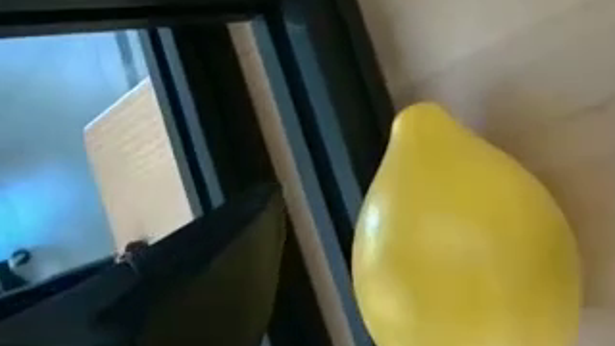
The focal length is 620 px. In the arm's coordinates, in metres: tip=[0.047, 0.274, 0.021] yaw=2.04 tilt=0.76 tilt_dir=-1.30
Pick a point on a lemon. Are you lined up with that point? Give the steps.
Lemon: at (466, 270)
Spot straight below the gripper: (504, 185)
Gap right in the image: about -0.002 m
Gap up in the image: about -0.015 m
Image right, in the arm's axes = (cos(yaw), sin(yaw)) = (cos(2.04), sin(2.04)) = (-0.452, 0.892)
Image up, in the arm's axes = (-sin(yaw), cos(yaw)) = (-0.892, -0.452)
Move = gap right * image right + gap up * image up = -0.002 * (-0.452, 0.892) + (-0.015) * (-0.892, -0.452) = (0.014, 0.005) m
Target = tip + move = (0.047, 0.274) + (0.014, 0.005) = (0.061, 0.279) m
Distance to move = sqrt(0.014^2 + 0.005^2) = 0.015 m
Lined up (within 0.02 m)? 0.015 < 0.02, so yes
